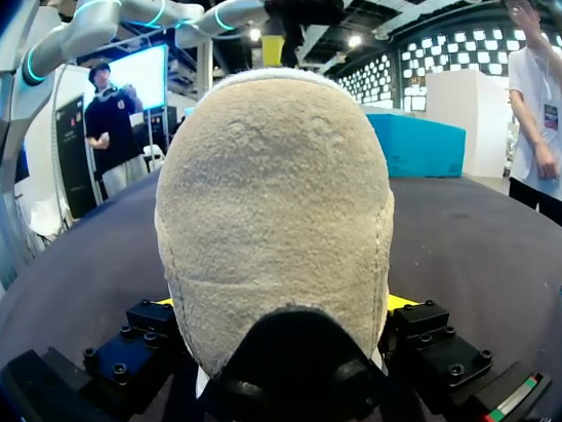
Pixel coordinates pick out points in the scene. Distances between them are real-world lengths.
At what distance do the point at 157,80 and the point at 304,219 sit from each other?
2235mm

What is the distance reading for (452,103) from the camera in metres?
3.352

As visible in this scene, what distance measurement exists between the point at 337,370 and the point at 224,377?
30 millimetres

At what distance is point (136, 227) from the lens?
0.831 feet

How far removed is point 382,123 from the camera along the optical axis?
0.396m

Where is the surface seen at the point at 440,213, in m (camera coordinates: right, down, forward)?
(0.228, 0.002, 0.249)

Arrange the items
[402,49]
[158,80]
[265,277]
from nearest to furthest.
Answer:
[265,277] → [158,80] → [402,49]

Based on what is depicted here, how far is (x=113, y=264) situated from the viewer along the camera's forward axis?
0.172 m

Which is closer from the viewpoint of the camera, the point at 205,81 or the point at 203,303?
the point at 203,303

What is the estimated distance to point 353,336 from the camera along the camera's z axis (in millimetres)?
50

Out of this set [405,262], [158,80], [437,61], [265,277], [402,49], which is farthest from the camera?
[402,49]

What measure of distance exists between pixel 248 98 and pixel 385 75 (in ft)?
22.582

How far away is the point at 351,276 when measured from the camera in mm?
51

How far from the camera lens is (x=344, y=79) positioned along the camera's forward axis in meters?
5.960

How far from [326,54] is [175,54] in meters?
4.574

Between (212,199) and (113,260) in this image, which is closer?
(212,199)

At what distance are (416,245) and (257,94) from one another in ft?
0.679

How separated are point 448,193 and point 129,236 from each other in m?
0.528

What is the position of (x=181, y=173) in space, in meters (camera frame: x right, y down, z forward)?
(-0.026, -0.010, 0.051)

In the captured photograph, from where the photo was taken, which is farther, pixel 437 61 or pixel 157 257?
pixel 437 61

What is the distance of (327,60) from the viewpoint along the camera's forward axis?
5773 millimetres

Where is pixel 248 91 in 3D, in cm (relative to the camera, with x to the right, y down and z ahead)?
(-0.8, -3.0, 4.8)

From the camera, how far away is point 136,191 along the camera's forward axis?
0.438 m
